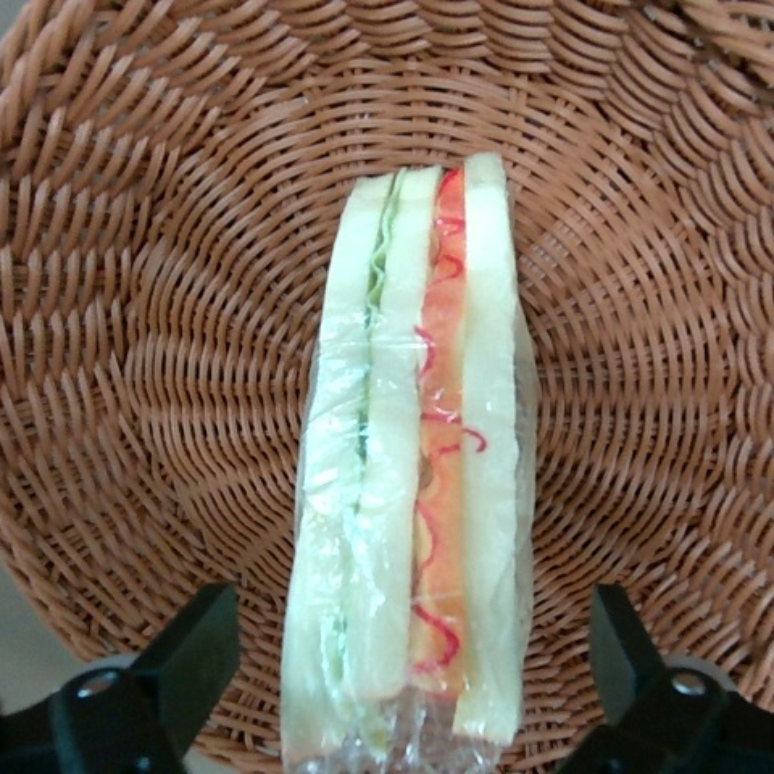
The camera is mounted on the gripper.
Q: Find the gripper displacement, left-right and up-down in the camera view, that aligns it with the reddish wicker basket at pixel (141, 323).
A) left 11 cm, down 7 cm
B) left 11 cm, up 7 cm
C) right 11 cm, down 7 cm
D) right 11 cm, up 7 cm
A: B
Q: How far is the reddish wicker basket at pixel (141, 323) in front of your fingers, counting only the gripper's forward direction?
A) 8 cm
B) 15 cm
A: A
